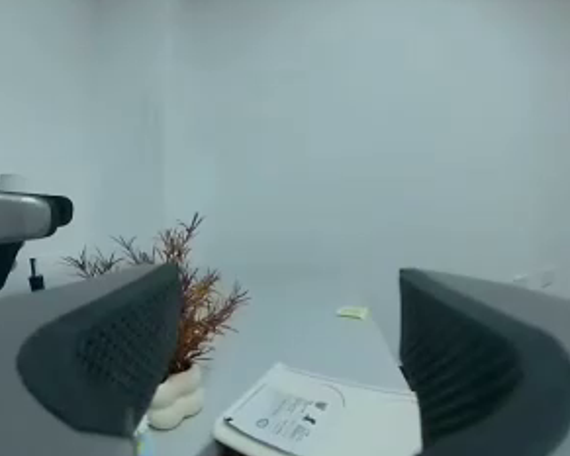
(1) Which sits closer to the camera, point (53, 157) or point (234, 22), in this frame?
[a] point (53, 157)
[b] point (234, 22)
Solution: [a]
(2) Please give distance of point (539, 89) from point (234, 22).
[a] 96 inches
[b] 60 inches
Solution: [b]
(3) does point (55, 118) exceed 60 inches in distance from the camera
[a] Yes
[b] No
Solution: [b]
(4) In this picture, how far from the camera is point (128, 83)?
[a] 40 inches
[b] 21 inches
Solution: [a]
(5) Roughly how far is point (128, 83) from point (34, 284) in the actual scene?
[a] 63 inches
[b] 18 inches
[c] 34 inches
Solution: [c]
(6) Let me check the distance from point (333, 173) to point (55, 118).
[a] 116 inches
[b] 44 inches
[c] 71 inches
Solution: [b]
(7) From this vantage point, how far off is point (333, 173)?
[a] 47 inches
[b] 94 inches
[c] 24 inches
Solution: [a]
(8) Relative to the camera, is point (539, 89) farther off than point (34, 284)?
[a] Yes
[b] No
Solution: [a]
